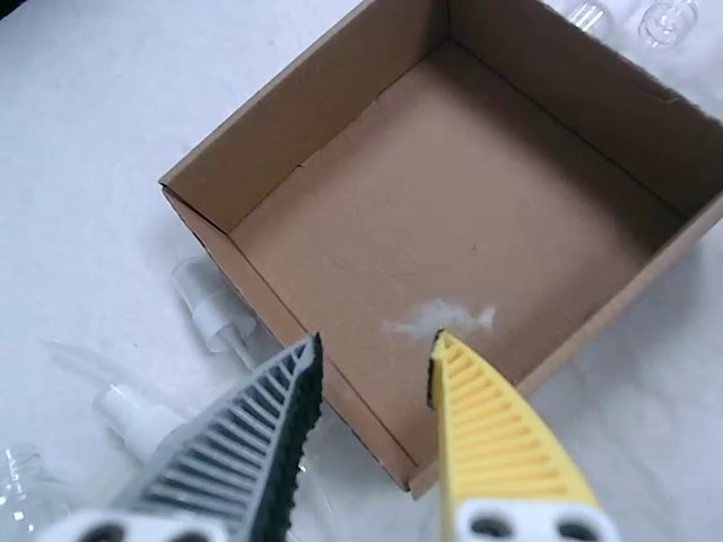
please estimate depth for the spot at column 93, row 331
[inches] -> 9.5in
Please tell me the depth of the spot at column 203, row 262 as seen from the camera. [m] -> 0.245m
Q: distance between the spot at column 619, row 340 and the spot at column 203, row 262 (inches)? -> 7.3in
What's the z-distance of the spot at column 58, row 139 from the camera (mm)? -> 289mm
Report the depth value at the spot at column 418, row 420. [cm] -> 20.6cm
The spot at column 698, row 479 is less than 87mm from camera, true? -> no
